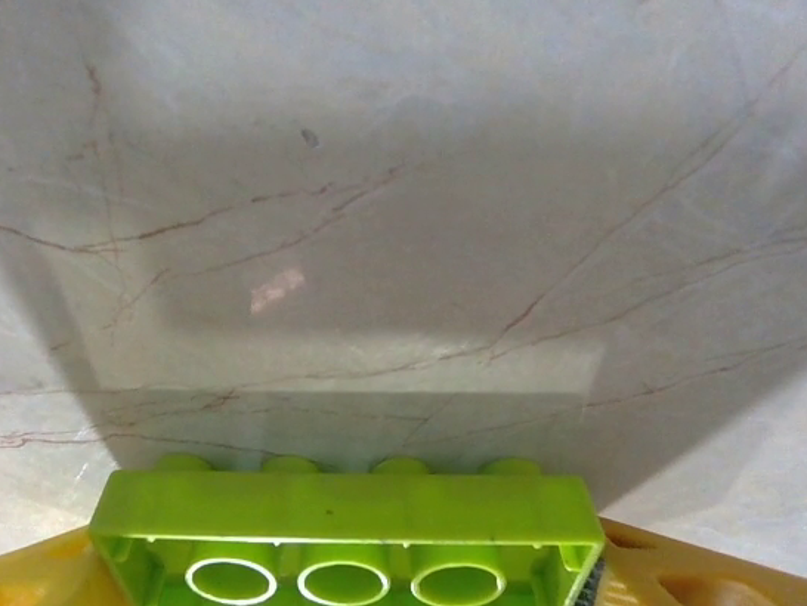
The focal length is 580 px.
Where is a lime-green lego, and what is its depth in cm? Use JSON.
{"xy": [393, 556], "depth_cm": 8.4}
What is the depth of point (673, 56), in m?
0.049
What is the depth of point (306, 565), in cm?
7.8
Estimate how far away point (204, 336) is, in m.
0.070
